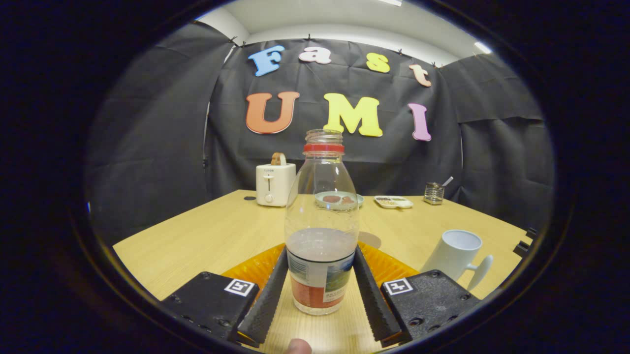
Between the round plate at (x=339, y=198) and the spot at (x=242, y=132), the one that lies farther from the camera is the spot at (x=242, y=132).
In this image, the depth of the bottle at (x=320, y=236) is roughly 4.0 inches.
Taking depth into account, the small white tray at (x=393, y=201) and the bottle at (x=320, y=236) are 23.9 inches apart.
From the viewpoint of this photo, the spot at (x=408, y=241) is 13.0 inches away.
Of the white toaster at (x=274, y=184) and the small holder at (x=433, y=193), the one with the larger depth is the small holder.
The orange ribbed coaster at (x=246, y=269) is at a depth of 3.6 inches.
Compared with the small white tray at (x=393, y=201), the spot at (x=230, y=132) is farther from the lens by 5.8 inches.
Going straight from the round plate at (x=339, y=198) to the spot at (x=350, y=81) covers 41.2 inches.
